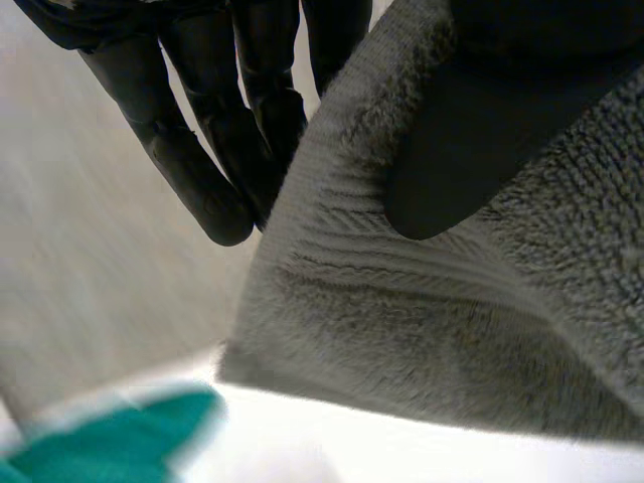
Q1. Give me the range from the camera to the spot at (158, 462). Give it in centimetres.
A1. About 35.3 cm

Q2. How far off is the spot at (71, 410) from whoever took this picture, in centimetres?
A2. About 55.9 cm

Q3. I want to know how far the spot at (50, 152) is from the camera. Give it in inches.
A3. About 19.9 in

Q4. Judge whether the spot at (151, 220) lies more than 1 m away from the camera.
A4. No

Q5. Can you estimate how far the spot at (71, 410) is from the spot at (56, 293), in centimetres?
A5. About 17.1 cm

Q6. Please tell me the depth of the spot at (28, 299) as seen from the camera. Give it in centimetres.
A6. About 52.9 cm

